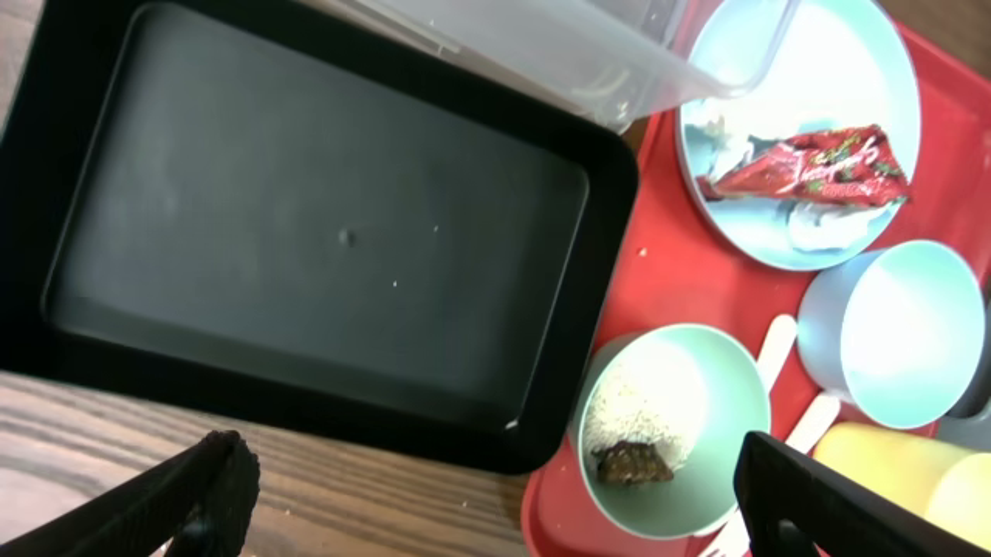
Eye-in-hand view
1. Left or right of the gripper: the light blue plate near 841,84?
[A] left
[B] right
[B]
2. Report fingertip-to-pale green bowl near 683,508 range.
[A] 0.240 m
[B] 1.033 m
[C] 0.635 m
[D] 0.390 m
[A]
3. Would the hand remain short of the light blue plate near 841,84 following a 0.14 m forward move along its axis?
[A] No
[B] Yes
[B]
4. on the wrist cam picture how far up or down is the light blue plate near 841,84 from where the fingers aim
[A] up 0.043 m
[B] down 0.043 m
[A]
